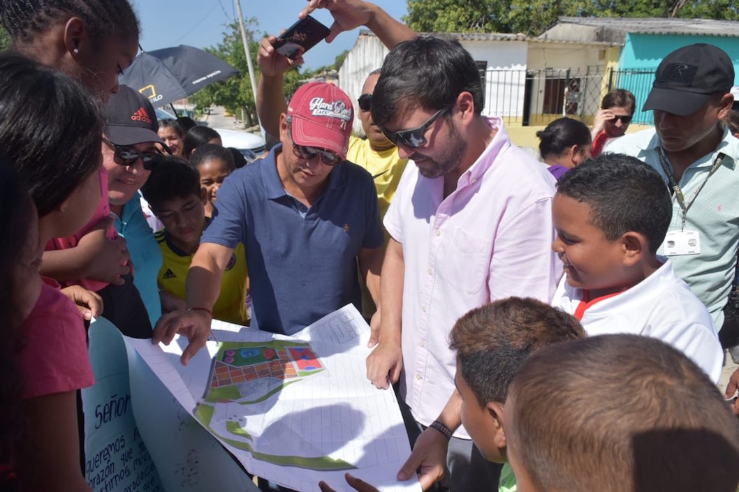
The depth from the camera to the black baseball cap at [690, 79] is 2.11 m.
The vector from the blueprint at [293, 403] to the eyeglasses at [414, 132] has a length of 0.65 m.
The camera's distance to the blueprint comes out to 1.58 m.
